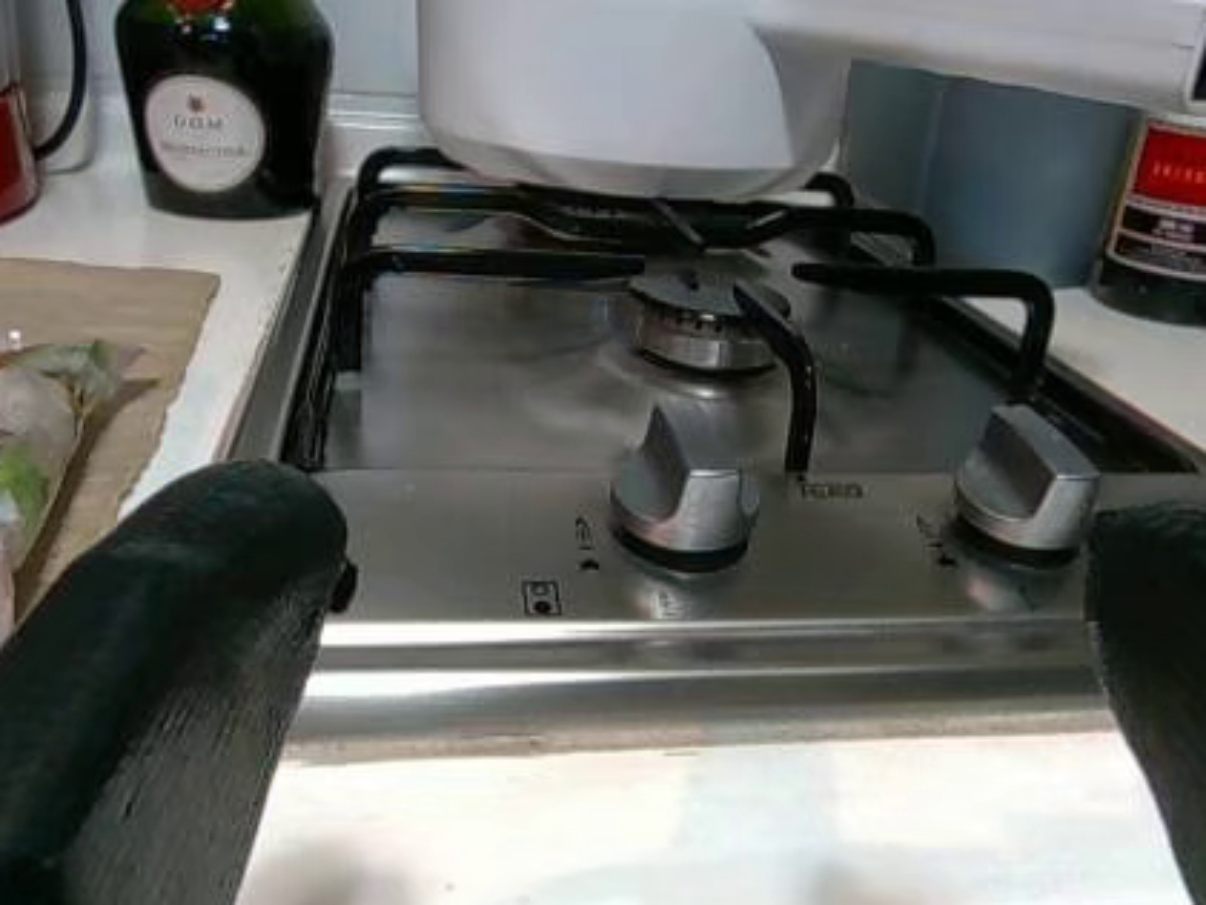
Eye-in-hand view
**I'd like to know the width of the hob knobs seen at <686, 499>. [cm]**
About 3.2 cm

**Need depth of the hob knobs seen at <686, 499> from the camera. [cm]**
About 23.0 cm

